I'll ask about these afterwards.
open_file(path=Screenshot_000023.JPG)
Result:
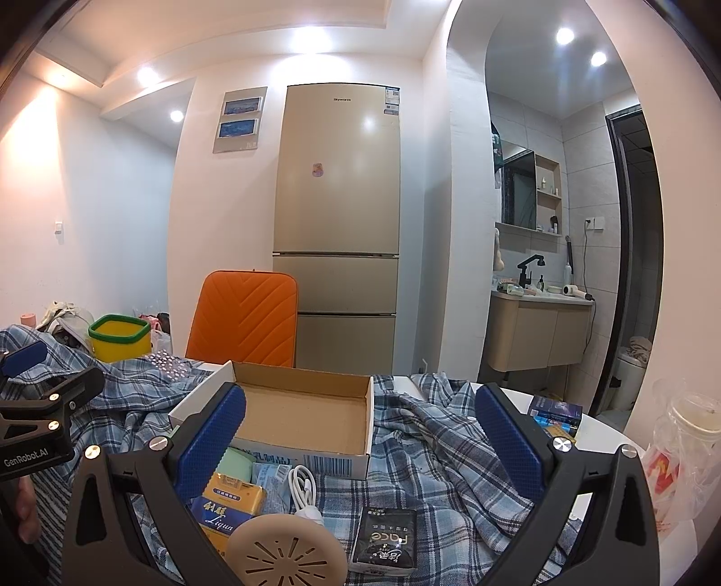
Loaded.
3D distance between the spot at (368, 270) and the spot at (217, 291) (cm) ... 59.5
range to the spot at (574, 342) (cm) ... 130.7
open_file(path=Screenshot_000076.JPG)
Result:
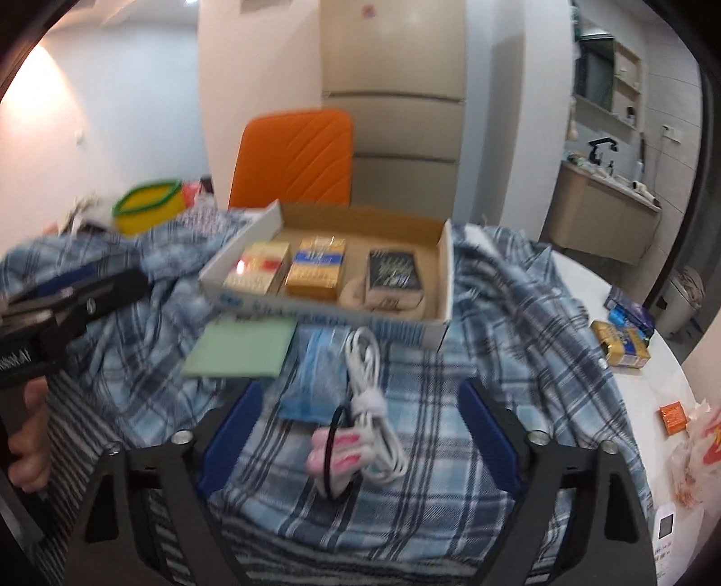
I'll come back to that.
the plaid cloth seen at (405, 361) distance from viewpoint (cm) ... 21.4
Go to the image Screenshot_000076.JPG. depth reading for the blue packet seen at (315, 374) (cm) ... 17.5
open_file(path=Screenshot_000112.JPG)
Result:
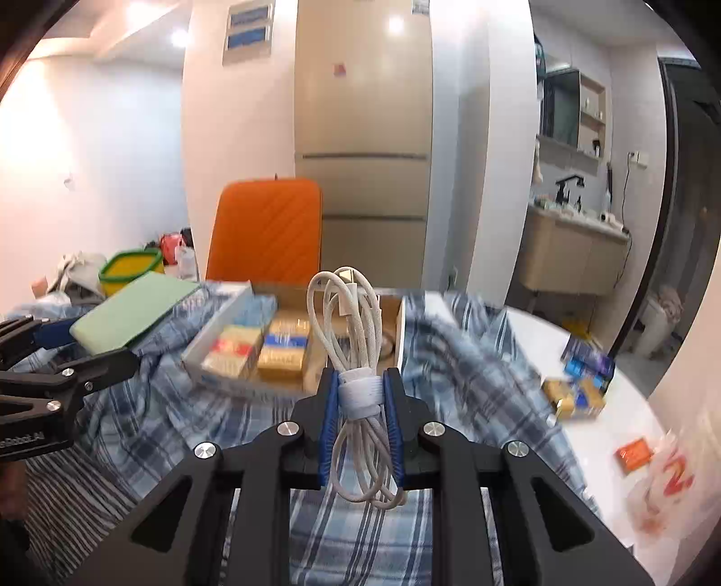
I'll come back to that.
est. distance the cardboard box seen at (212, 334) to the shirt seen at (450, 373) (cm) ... 29.9
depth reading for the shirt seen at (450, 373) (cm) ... 30.5
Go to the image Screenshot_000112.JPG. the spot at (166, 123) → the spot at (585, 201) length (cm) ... 404.8
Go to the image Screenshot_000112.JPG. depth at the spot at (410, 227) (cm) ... 104.6
